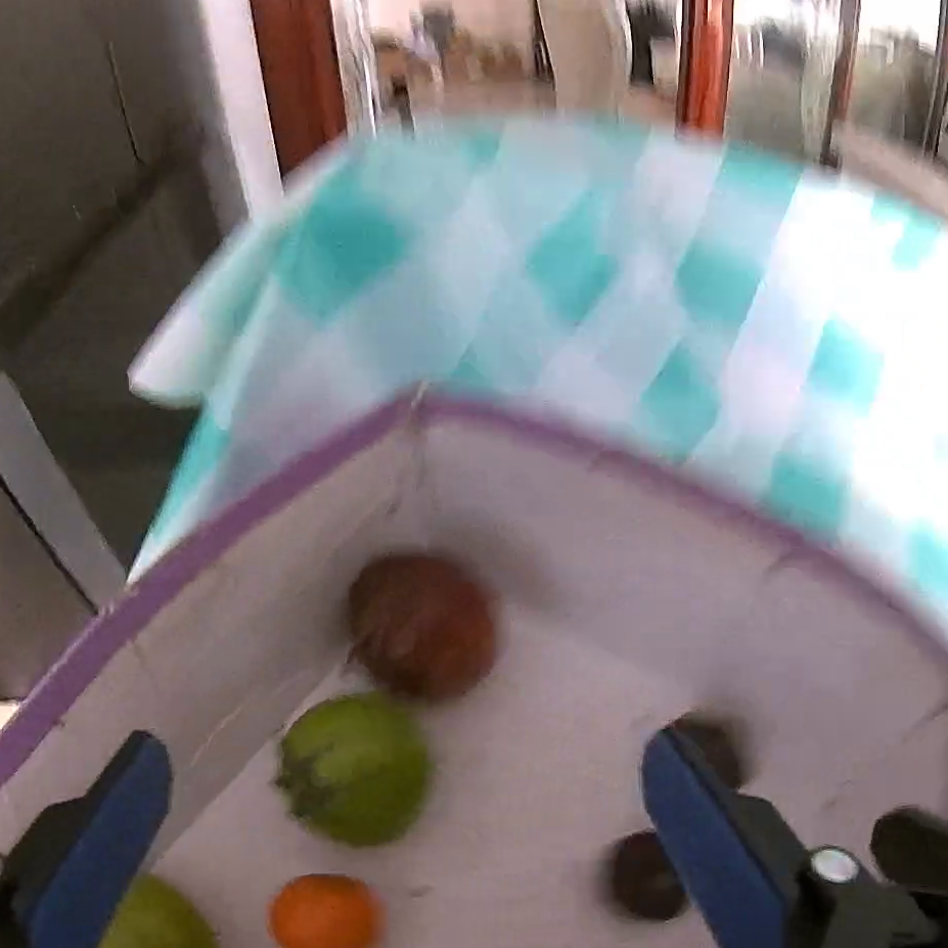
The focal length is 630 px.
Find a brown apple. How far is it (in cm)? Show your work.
Position in the image: (424, 624)
Edge pixels: (414, 550), (428, 705)
Span in pixels = sqrt((428 - 414)^2 + (705 - 550)^2) = 156 px
True span: about 6.4 cm
Distance = focal length * true span / span in pixels = 630 * 6.4 / 156 = 25.8 cm
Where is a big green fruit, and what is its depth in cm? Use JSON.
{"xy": [355, 768], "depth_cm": 20.9}
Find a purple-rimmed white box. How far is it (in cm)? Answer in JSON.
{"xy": [616, 466], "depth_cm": 21.9}
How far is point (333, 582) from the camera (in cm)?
26.1
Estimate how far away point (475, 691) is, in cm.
28.3
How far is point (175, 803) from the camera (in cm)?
23.9
